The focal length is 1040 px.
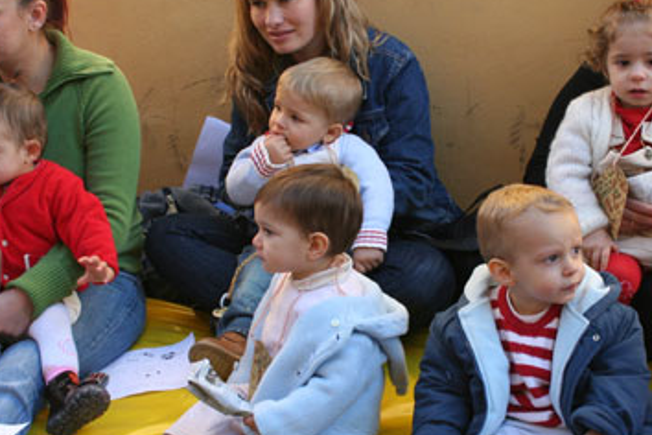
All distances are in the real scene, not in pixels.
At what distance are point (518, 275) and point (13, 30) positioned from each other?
1.69 meters

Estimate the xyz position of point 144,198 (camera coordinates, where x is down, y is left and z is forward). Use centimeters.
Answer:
(-7, 63, 368)

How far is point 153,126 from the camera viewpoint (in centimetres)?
408

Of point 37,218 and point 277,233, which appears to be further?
point 37,218

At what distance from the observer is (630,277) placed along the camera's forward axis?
115 inches

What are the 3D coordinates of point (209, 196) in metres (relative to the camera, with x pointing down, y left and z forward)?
(-0.07, 0.41, 3.70)

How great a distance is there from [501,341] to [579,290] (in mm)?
226

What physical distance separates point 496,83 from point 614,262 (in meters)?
0.93

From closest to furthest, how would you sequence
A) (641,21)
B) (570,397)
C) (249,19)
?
(570,397) < (641,21) < (249,19)

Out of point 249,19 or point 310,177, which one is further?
point 249,19

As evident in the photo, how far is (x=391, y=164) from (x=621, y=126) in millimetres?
706

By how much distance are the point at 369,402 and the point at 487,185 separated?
136 cm

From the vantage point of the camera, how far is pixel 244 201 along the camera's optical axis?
3200 mm

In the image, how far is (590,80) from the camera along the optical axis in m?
3.26

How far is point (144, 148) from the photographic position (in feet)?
13.5

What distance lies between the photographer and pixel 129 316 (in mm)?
3178

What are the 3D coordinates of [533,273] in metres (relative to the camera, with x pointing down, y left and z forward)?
(0.13, -0.47, 2.34)

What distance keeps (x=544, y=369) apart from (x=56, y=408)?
1260 mm

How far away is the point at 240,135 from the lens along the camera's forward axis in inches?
136

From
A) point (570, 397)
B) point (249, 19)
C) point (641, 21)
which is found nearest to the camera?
point (570, 397)

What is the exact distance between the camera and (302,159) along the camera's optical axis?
3.04m

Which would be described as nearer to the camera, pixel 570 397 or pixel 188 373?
pixel 570 397

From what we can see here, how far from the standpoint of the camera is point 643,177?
9.49 ft
